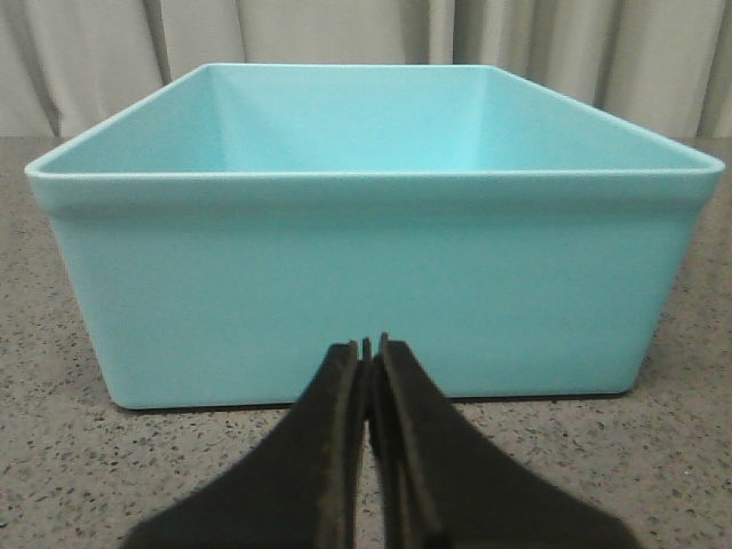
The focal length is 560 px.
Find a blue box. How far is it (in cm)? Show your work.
Pixel: (376, 276)
Edge pixels: (57, 240), (696, 220)
Size in pixels = √((696 - 57)² + (240 - 220)²) = 639 px
True size ≈ 22.1 cm
Distance from the camera = focal length · true size / size in pixels = 560 · 22.1 / 639 = 19.4 cm
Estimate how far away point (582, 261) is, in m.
0.204
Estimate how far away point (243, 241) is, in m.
0.192
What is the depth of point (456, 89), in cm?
47.9
